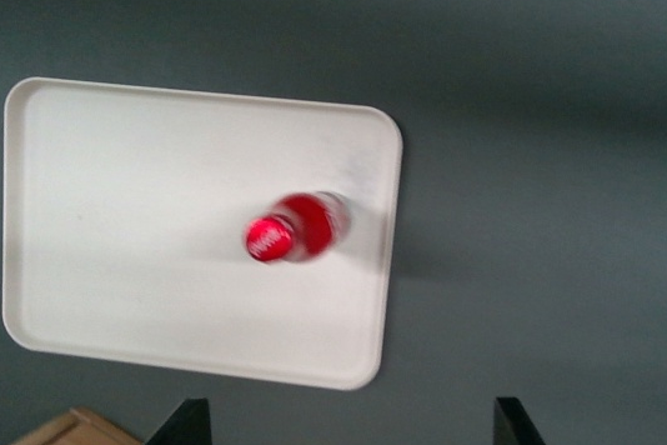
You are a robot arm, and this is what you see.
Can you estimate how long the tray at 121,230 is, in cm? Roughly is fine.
38 centimetres
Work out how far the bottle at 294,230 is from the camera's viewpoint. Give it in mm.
296 millimetres
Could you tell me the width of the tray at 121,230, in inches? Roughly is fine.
11 inches
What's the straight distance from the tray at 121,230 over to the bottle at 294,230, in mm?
258 millimetres
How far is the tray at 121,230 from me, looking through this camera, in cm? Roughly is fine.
46 centimetres
